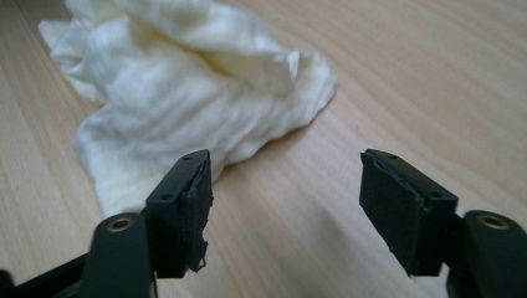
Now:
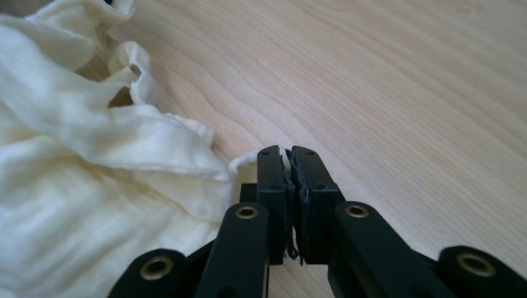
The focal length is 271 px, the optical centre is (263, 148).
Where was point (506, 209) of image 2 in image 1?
[508, 99]
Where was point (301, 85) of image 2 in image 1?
[331, 14]
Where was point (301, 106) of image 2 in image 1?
[332, 30]
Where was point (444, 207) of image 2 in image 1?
[458, 100]
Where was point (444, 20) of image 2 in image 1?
out of view
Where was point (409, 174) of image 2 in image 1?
[428, 77]
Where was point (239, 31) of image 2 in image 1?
out of view
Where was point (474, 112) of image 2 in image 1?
[481, 31]
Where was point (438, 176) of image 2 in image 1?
[452, 79]
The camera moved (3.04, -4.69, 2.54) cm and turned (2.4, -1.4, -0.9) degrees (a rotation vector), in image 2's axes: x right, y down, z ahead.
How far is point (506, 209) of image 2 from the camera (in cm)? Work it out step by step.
In image 1: (508, 99)
Lens distortion: small
Corrected for the turn = (508, 99) rotated by (-2.4, 1.4, 0.9) degrees = (519, 114)
Disparity in y = 114 − 209 = -95 px
Pixels from centre = 114 − 148 = -34 px
Depth = (focal length × move down − pixels from centre × move ahead) ÷ disparity = (271 × (-4.69) − (-34) × 2.54) ÷ (-95) = (-1270.99 − (-86.36)) ÷ (-95) = -1184.63 ÷ (-95) = 12.5 cm
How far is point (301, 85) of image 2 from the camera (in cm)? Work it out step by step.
In image 1: (331, 14)
Lens distortion: small
Corrected for the turn = (331, 14) rotated by (-2.4, 1.4, 0.9) degrees = (339, 28)
Disparity in y = 28 − 85 = -57 px
Pixels from centre = 28 − 148 = -120 px
Depth = (focal length × move down − pixels from centre × move ahead) ÷ disparity = (271 × (-4.69) − (-120) × 2.54) ÷ (-57) = (-1270.99 − (-304.8)) ÷ (-57) = -966.19 ÷ (-57) = 17.0 cm
